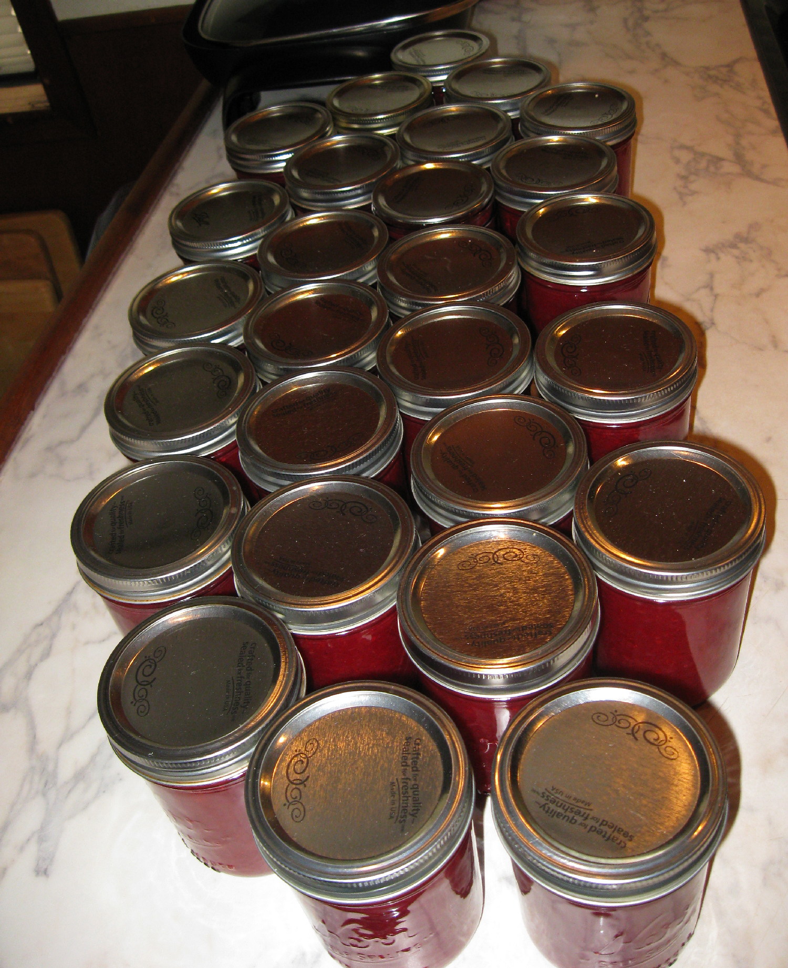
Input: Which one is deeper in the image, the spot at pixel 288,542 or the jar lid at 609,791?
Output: The spot at pixel 288,542 is the farther one.
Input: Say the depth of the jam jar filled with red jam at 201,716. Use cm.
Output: It's roughly 43.1 cm from the lens.
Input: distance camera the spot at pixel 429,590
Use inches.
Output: It's about 17.6 in away.
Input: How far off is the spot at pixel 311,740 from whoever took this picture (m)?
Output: Approximately 0.420 m.
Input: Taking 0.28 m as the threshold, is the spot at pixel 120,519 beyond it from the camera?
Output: Yes
